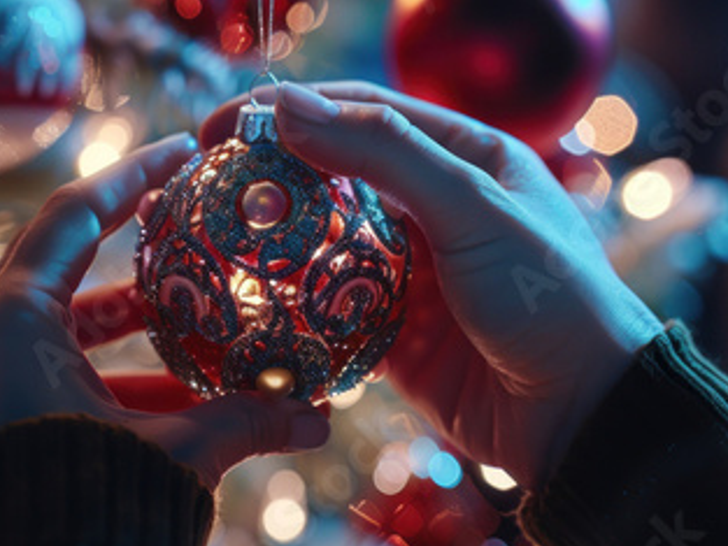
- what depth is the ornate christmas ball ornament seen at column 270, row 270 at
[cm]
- It's 40 centimeters away.
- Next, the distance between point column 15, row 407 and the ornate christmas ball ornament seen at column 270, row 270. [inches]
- Just about 3 inches.
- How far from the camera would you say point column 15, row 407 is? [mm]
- About 386 millimeters from the camera.
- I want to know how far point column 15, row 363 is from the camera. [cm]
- Somewhere near 40 centimeters.
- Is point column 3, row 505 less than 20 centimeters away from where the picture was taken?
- nope
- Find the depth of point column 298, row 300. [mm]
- 396 millimeters, roughly.
